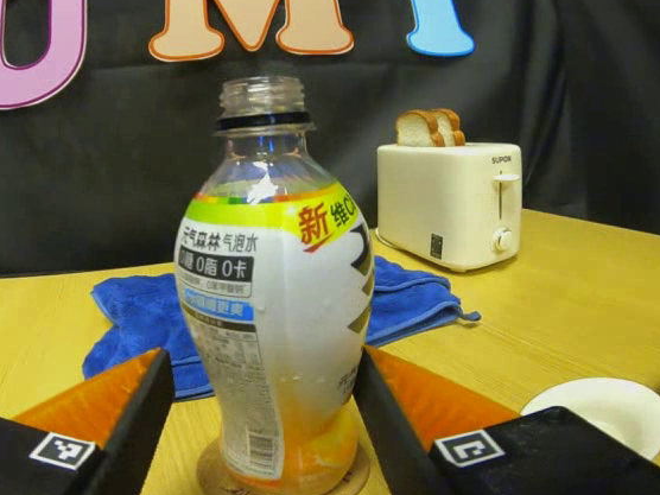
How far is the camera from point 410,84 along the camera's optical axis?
2.148 ft

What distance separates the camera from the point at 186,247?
9.4 cm

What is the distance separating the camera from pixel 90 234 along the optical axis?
50.6cm

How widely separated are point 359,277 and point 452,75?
0.774m

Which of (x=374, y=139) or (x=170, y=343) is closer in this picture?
(x=170, y=343)

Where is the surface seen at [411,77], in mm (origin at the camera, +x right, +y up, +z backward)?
(169, 359, -651)

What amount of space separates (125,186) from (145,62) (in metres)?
0.222

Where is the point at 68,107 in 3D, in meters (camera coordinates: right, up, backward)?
(-0.382, 0.225, -0.424)

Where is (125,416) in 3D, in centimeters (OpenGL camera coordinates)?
(-5.7, -6.0, -9.1)

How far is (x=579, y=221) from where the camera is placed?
0.671 m

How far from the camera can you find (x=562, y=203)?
102.1cm

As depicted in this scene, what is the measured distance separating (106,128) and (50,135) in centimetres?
9.2

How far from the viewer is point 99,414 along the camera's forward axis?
3.47 inches

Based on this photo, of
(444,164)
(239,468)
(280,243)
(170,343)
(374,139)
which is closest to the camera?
(280,243)

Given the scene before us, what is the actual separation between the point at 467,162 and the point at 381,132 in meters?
0.279

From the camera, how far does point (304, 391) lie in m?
0.110

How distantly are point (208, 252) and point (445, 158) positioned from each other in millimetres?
403

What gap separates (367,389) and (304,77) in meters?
0.579

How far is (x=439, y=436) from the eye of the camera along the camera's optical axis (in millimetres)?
90

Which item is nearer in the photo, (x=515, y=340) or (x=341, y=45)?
(x=515, y=340)

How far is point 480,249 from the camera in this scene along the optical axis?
45.5 centimetres

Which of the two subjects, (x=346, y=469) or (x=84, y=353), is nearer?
(x=346, y=469)

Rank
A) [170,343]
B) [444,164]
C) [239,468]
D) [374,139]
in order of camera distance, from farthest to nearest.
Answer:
1. [374,139]
2. [444,164]
3. [170,343]
4. [239,468]
